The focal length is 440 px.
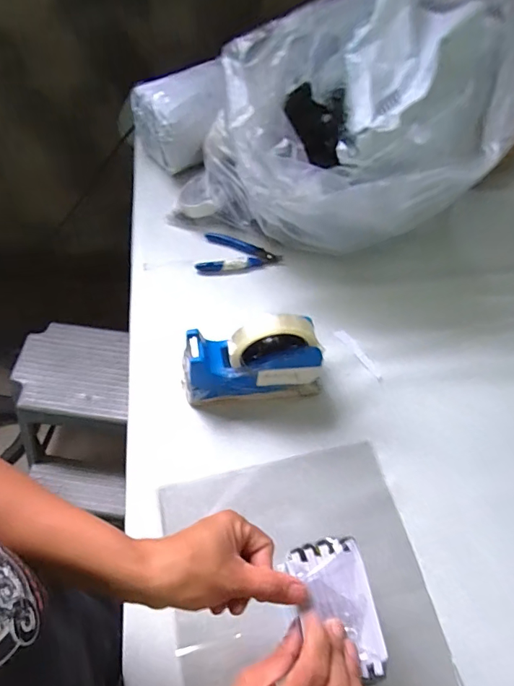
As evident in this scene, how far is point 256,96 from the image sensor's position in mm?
557

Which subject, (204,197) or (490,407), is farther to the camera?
(204,197)

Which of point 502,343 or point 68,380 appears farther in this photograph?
point 68,380

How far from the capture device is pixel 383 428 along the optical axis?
52.5 cm

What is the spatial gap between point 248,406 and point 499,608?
33.4cm

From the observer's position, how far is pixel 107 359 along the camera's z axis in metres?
1.042

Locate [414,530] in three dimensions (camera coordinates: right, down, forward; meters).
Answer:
(0.170, 0.205, 0.463)

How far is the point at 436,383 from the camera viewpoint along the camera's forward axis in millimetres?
561

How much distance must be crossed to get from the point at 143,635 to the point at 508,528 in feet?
1.307

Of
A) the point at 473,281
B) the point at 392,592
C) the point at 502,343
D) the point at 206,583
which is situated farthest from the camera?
the point at 473,281

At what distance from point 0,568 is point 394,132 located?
1.782 ft

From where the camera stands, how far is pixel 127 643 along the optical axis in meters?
0.383

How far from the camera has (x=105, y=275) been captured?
4.579ft

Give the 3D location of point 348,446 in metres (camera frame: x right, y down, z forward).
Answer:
(0.107, 0.124, 0.511)

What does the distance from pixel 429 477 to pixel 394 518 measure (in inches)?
2.65

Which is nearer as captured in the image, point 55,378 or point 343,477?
point 343,477

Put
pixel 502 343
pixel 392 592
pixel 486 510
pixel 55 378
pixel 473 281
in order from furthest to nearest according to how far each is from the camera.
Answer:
pixel 55 378 → pixel 473 281 → pixel 502 343 → pixel 486 510 → pixel 392 592

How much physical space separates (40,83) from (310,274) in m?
0.793

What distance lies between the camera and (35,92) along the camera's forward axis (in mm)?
1025

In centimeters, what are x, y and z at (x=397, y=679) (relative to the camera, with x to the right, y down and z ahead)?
(13.2, 31.7, 38.4)

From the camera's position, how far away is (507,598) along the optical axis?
42.8 centimetres

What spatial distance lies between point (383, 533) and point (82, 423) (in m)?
0.772

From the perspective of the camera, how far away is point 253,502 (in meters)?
0.470
